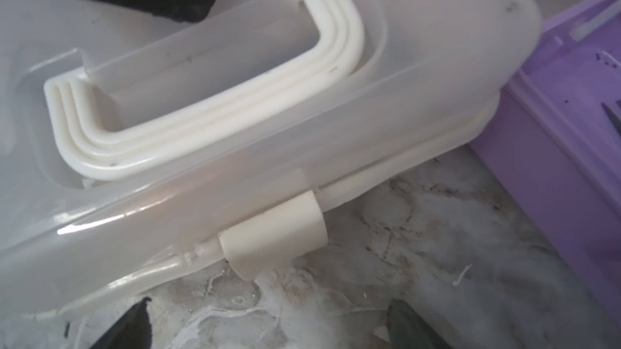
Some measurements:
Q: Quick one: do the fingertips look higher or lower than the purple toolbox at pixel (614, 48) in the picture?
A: lower
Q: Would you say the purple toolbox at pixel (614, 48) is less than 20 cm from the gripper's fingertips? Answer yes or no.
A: no
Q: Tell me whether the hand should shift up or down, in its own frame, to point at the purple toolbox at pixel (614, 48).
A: up
